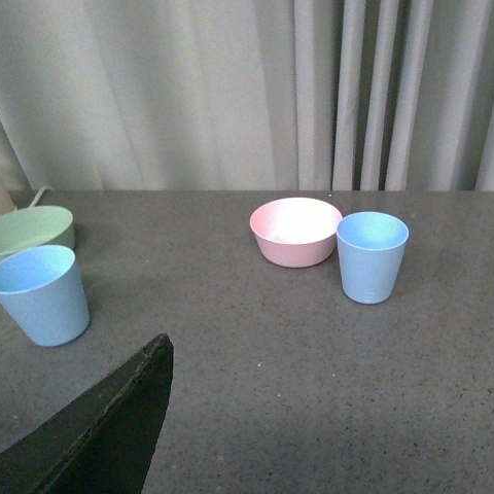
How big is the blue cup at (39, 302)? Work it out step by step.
True size: about 10.3 cm
Opposite edges: (24, 250), (52, 346)
Size in pixels = sqrt((52 - 24)^2 + (346 - 250)^2) = 100 px
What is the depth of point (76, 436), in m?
0.065
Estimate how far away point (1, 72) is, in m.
0.629
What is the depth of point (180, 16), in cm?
57.7
